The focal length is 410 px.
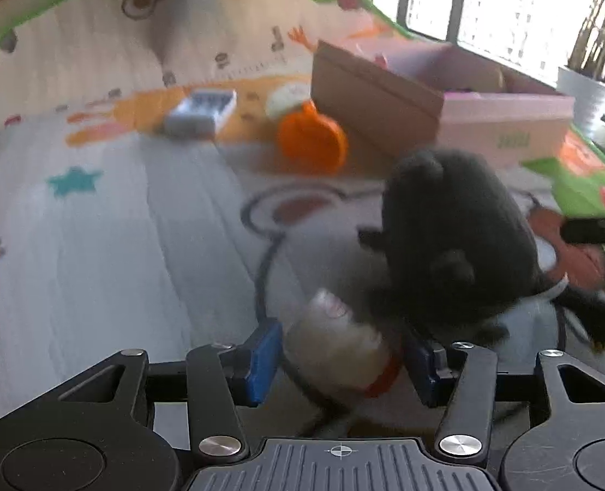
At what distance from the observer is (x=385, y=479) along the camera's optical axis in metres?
0.05

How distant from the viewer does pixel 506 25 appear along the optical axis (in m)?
2.24

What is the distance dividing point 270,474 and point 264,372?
53mm

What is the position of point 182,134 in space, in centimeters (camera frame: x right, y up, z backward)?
(-10.8, 9.7, -34.3)

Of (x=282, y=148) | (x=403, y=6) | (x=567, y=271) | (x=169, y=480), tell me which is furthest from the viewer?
(x=403, y=6)

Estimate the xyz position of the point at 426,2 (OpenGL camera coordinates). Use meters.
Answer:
(0.985, 1.993, -2.816)

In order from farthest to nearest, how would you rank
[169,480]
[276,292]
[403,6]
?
[403,6] > [276,292] > [169,480]

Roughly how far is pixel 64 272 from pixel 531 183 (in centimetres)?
35.8

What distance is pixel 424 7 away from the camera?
286.0 centimetres

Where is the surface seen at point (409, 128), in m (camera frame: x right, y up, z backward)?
(0.081, 0.089, -0.296)

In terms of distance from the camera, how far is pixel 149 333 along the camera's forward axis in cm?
17.7

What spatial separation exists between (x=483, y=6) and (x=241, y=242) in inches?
118.68

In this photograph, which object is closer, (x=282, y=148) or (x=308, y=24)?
(x=282, y=148)

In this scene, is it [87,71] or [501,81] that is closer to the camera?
[501,81]

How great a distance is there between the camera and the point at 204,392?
0.08 meters

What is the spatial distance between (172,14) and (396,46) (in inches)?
16.69

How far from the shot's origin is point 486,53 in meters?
2.49

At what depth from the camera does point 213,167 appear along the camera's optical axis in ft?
0.98

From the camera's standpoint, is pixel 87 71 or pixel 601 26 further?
pixel 601 26

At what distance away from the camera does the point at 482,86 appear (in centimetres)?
42.4

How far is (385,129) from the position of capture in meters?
0.32

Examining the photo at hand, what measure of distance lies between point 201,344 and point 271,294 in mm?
46

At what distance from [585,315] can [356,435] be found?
131 mm
